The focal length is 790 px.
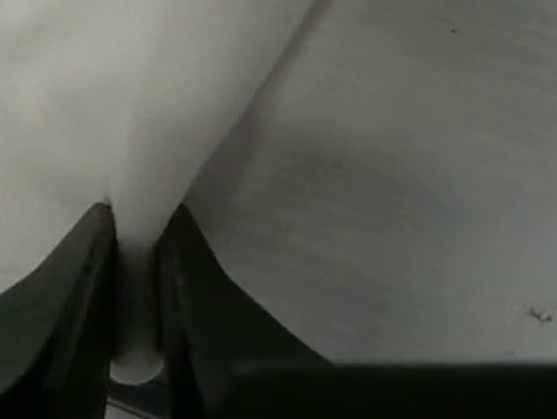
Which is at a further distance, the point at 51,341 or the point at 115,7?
the point at 115,7

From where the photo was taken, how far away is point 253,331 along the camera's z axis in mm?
88

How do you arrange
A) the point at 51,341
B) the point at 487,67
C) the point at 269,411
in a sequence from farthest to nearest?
the point at 487,67
the point at 51,341
the point at 269,411

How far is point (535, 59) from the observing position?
11.7 cm

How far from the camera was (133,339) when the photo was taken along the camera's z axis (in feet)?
0.455

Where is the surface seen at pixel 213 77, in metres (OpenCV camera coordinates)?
(-0.011, -0.021, 0.125)

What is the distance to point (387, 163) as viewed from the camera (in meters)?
0.130

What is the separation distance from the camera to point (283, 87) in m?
0.127

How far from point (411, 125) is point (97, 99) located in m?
0.052

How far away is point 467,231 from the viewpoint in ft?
0.440

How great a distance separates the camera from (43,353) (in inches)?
3.07

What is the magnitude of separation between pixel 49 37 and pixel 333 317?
2.83 inches

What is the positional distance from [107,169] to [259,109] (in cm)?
3.0

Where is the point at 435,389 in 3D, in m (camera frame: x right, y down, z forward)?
(0.006, 0.008, 0.035)

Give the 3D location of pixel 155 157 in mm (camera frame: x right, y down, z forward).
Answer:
(-21, -9, 135)

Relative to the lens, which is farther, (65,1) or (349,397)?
(65,1)

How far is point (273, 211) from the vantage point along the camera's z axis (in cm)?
14.0

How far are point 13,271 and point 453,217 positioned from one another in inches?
3.50

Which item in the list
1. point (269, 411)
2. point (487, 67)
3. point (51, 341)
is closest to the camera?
point (269, 411)

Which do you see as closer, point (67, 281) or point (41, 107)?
point (67, 281)

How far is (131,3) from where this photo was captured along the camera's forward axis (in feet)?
0.395

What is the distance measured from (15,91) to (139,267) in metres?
0.038

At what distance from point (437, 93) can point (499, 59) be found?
0.010 m
